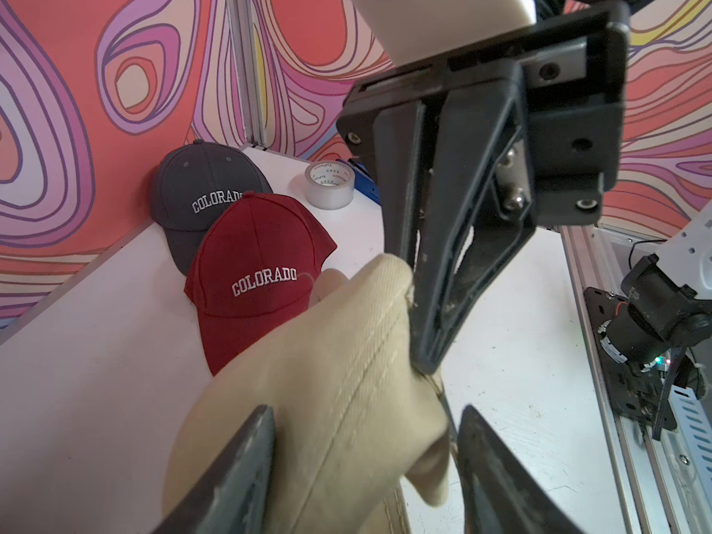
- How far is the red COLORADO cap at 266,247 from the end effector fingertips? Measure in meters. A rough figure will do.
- 0.32 m
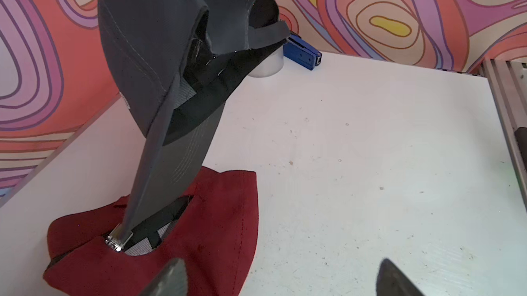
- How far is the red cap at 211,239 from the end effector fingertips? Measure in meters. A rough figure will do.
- 0.22 m
